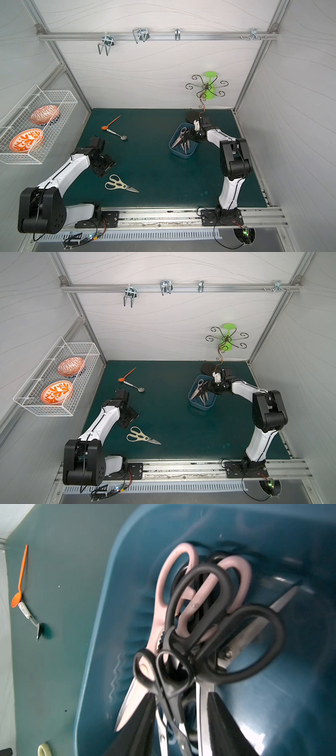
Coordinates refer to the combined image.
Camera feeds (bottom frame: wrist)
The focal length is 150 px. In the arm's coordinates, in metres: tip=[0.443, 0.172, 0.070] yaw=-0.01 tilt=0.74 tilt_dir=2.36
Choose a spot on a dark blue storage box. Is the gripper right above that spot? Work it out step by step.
Dark blue storage box: pixel (101, 625)
Going straight down, the gripper lands at: (193, 690)
Error right in the image ≈ -0.070 m
Error up in the image ≈ 0.044 m
Image right, in the arm's axes = (cos(yaw), sin(yaw)) = (cos(-0.01), sin(-0.01)) = (1.000, -0.010)
Image up, in the arm's axes = (-sin(yaw), cos(yaw)) = (0.010, 1.000)
Move = error right × image right + error up × image up = -0.070 × (1.000, -0.010) + 0.044 × (0.010, 1.000) = (-0.070, 0.045) m
New position = tip + move = (0.443, 0.172) + (-0.070, 0.045) = (0.373, 0.217) m
Length of the move = √((-0.070)² + 0.045²) = 0.083 m
Lined up (within 0.02 m)? 0.083 ≥ 0.02, so no
